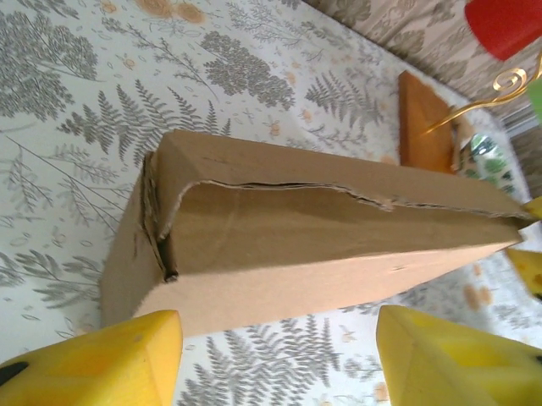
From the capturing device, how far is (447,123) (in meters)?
0.602

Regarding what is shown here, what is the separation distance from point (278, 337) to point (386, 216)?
17.5cm

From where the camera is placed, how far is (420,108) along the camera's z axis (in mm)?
565

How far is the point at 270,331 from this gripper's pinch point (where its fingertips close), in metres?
0.214

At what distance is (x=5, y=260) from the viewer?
212 millimetres

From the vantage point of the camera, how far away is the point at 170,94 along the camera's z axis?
1.070ft

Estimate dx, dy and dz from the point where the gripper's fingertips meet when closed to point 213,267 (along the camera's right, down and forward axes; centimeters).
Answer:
(-2.2, -1.2, 1.9)

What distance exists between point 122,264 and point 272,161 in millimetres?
93

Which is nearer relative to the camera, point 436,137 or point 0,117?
point 0,117

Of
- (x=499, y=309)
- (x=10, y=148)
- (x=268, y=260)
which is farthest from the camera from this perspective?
(x=499, y=309)

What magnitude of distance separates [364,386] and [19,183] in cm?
34.6

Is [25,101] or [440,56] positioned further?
[440,56]

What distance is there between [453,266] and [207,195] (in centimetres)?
20.9

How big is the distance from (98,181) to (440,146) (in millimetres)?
518

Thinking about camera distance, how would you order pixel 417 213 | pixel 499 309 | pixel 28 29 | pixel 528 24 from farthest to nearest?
pixel 499 309 → pixel 528 24 → pixel 28 29 → pixel 417 213

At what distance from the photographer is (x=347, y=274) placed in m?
0.173

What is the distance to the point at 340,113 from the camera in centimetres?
46.6

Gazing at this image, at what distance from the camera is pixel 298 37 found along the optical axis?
1.571 feet

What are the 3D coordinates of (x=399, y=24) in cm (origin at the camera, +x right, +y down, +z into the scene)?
(22.4, -32.1, 58.3)

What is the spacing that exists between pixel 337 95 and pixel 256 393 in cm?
39.2

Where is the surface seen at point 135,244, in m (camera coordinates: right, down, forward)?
(-0.057, 0.017, 0.136)

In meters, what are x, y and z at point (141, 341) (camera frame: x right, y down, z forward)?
(-0.029, 0.030, 0.072)

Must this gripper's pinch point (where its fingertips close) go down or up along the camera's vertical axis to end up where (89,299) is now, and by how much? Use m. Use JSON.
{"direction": "down", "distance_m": 0.033}

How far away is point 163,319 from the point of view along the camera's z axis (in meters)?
0.083

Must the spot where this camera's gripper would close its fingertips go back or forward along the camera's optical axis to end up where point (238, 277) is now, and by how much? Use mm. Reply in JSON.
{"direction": "forward", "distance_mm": 31}

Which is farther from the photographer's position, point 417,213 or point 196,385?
point 196,385

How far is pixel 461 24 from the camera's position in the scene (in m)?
0.588
